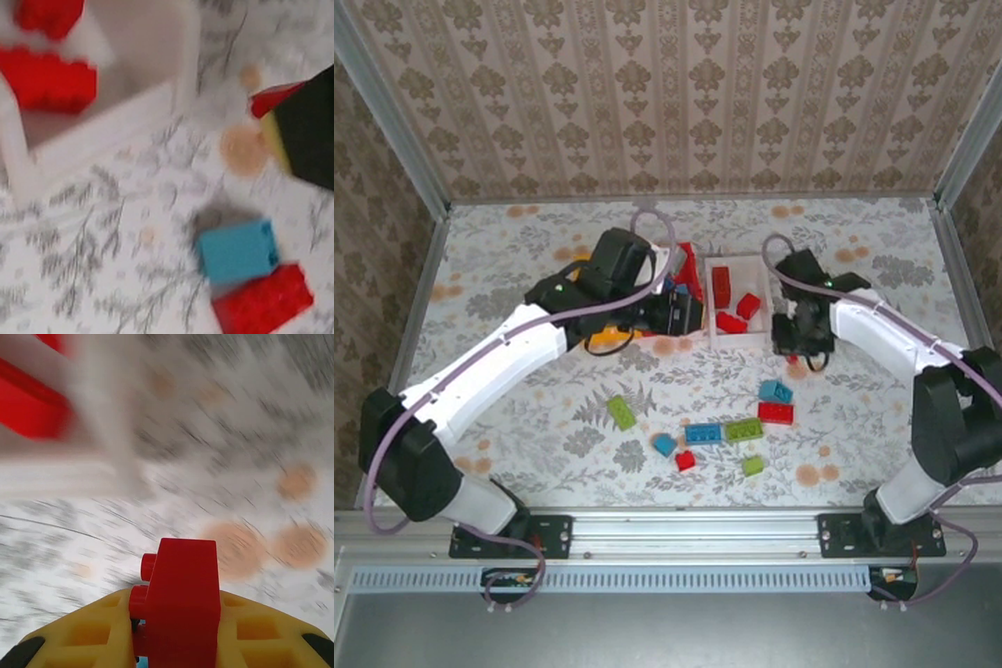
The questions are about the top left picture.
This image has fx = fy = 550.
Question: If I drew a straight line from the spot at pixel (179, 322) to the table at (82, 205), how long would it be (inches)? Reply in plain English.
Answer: Straight-line distance, the spot at pixel (179, 322) to the table at (82, 205): 3.6 inches.

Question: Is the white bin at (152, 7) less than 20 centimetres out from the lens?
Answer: no

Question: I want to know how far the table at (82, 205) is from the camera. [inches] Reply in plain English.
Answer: The table at (82, 205) has a depth from the camera of 12.5 inches.

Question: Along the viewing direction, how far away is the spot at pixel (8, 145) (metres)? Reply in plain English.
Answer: The z-distance from the camera to the spot at pixel (8, 145) is 0.246 metres.

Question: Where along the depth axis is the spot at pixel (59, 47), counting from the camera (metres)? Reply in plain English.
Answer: The z-distance from the camera to the spot at pixel (59, 47) is 0.329 metres.

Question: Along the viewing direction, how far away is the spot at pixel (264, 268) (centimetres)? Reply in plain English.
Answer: The depth of the spot at pixel (264, 268) is 32.3 centimetres.

